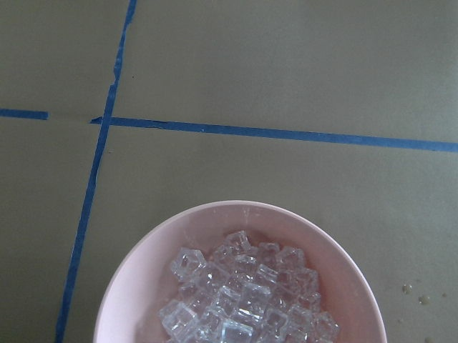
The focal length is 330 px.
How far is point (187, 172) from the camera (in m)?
0.361
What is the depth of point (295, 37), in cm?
39.2
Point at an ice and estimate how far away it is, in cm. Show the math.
Location: (189, 261)
Endpoints: (173, 273), (200, 252)
Size in the image = √((200 - 173)² + (273 - 252)²) = 34 px
True size ≈ 3.0 cm
Depth = focal length · true size / size in the image = 330 · 3.0 / 34 = 29.1 cm
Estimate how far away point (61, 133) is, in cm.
38.3
